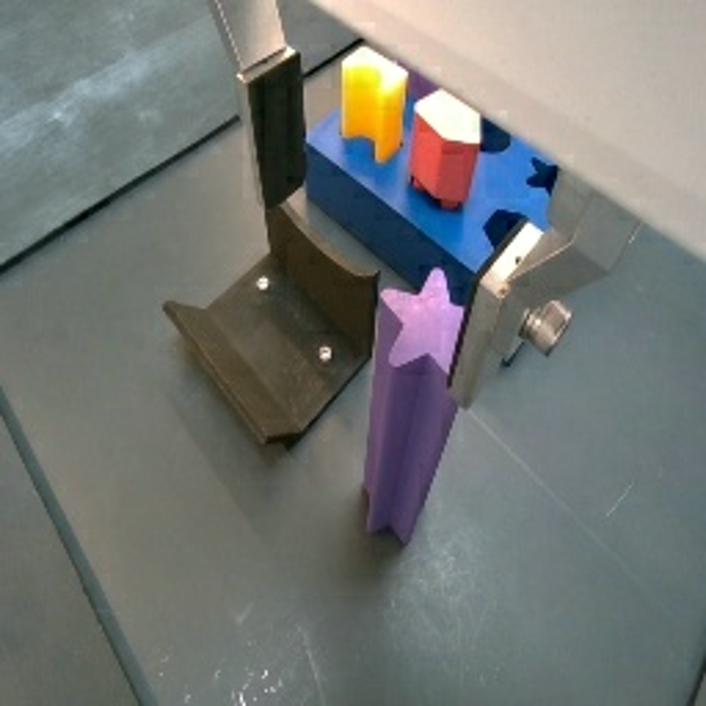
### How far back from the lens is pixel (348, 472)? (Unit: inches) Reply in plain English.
It's roughly 11.9 inches from the lens.

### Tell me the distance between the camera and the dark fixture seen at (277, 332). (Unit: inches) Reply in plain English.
That's 13.5 inches.

